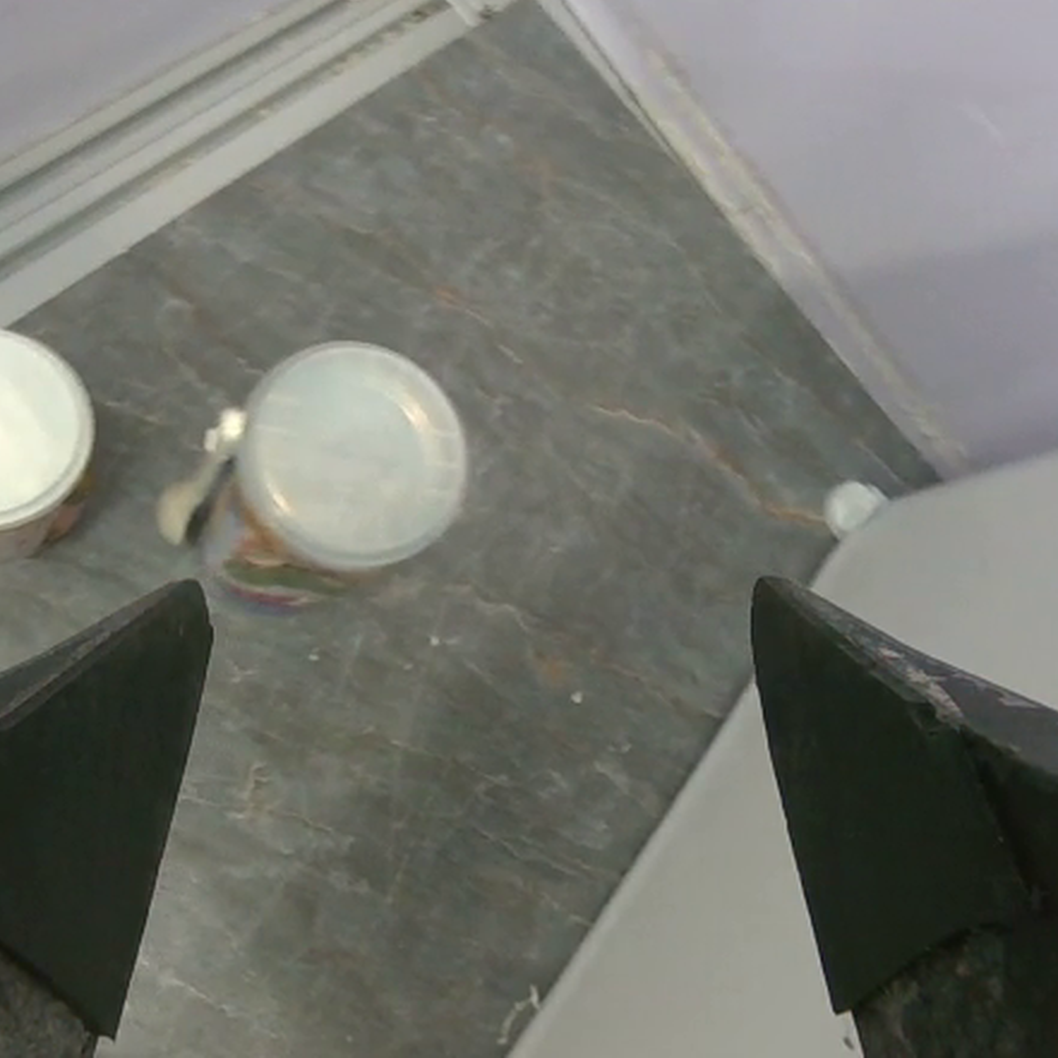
So how far away from us is the translucent white lid at pixel (349, 469) in this picture?
1: 10.4 inches
2: 15.0 inches
1
gripper aperture needed for the translucent white lid at pixel (349, 469)?
1: 5.6 inches
2: 27.2 inches
3: 2.6 inches
4: 12.4 inches
3
